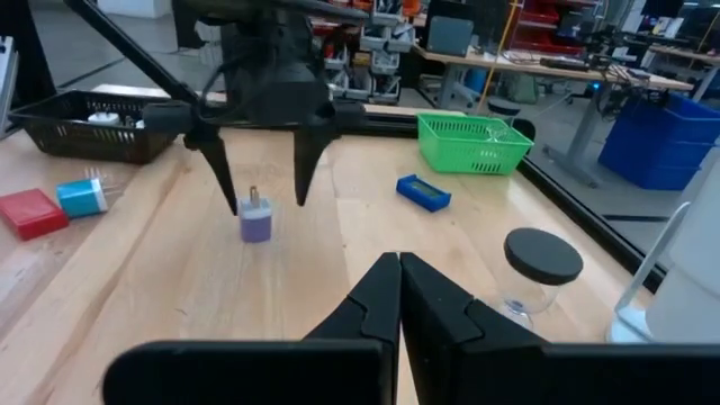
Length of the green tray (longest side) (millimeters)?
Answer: 157 mm
